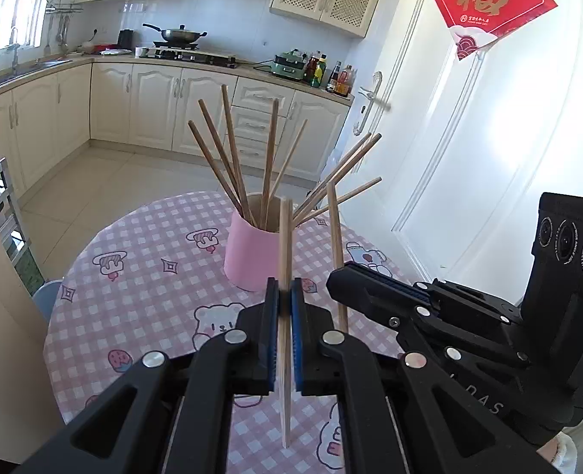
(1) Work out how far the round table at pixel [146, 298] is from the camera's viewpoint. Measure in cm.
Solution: 28.4
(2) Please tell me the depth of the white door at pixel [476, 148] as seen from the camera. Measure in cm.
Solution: 43.0
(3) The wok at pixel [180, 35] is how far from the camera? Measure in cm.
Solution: 139.9
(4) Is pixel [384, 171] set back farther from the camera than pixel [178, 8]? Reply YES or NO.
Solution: NO
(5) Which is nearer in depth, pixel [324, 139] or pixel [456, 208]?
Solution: pixel [456, 208]
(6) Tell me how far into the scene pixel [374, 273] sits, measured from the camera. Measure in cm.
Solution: 13.4
